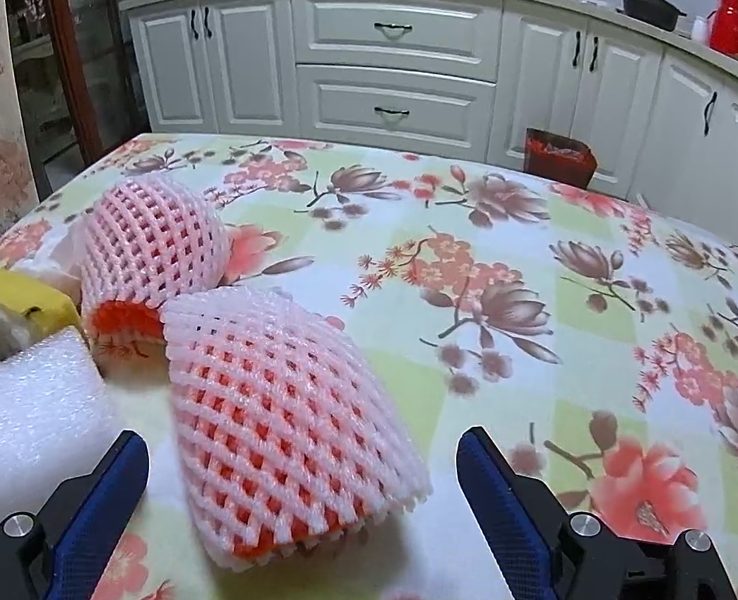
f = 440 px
Input: What's the depth of the spot at pixel (390,148) in this frame in mm?
Output: 1621 mm
Input: Quick one: depth of the spot at pixel (274,465) in mm?
Output: 119 mm
Input: Along the camera's depth axis, how much farther is the spot at pixel (67,75) than the spot at pixel (212,446) in mm?
Output: 1228 mm
